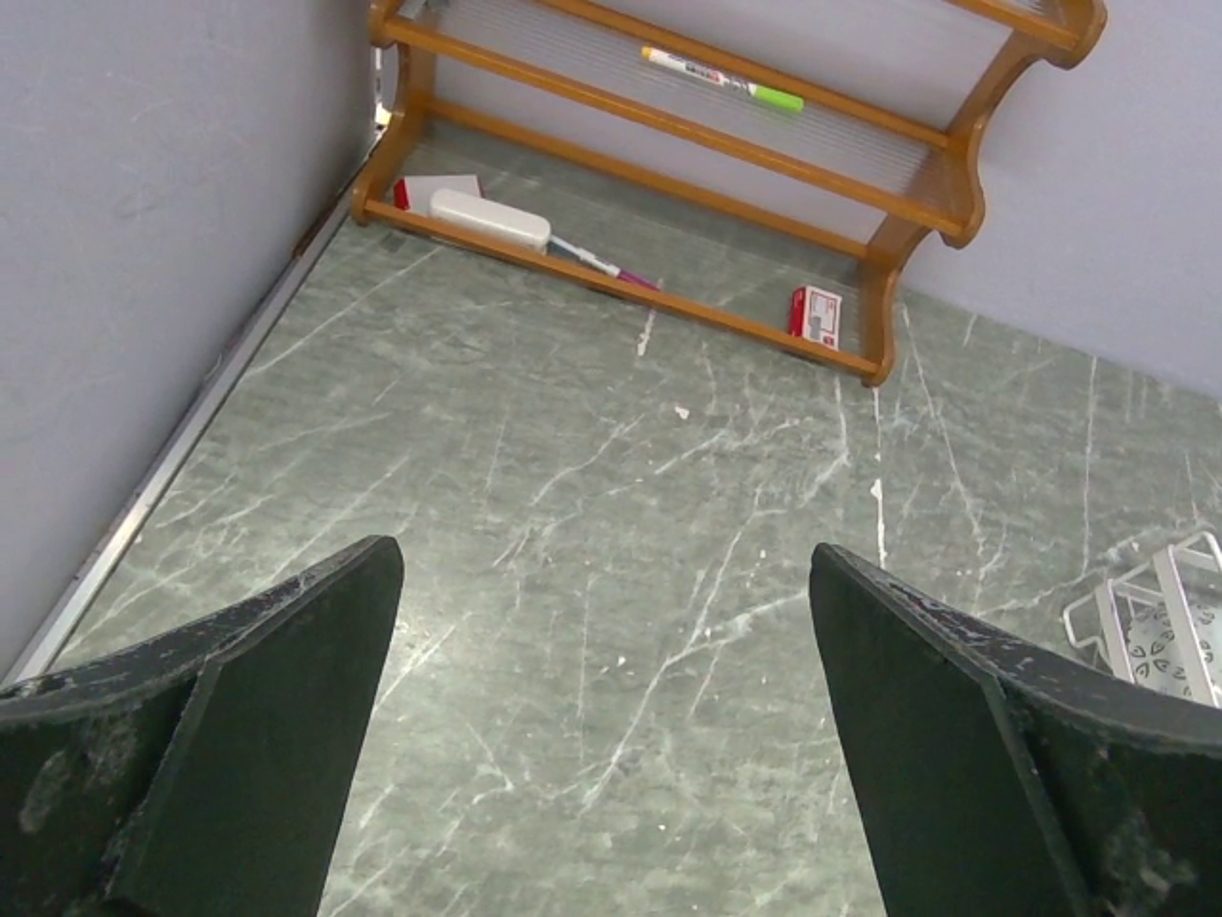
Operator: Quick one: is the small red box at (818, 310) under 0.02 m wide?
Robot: No
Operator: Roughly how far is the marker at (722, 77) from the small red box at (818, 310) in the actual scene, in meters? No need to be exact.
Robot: They're about 0.22 m apart.
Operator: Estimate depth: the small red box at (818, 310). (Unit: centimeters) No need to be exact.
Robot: Estimated at 70 cm.
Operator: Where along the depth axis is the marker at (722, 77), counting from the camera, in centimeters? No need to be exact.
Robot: The depth is 63 cm.
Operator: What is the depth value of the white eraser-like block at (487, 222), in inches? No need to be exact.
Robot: Roughly 25 in.
